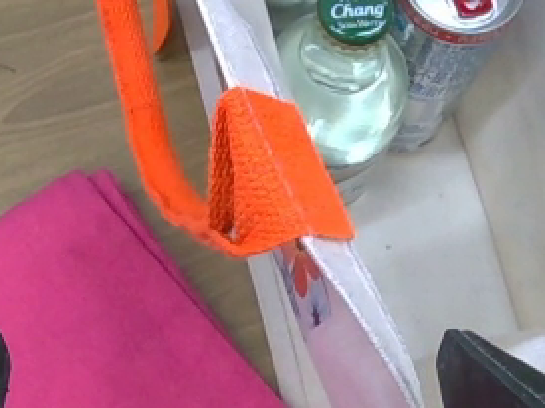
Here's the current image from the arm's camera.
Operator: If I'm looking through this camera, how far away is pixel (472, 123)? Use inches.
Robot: roughly 16.8 in
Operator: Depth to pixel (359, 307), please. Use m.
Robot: roughly 0.167 m
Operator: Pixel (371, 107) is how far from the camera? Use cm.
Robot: roughly 31.3 cm
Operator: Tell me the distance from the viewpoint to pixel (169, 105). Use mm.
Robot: roughly 442 mm
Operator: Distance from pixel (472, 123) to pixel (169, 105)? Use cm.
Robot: roughly 16.8 cm
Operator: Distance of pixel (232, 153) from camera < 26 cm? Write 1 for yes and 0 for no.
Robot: 1
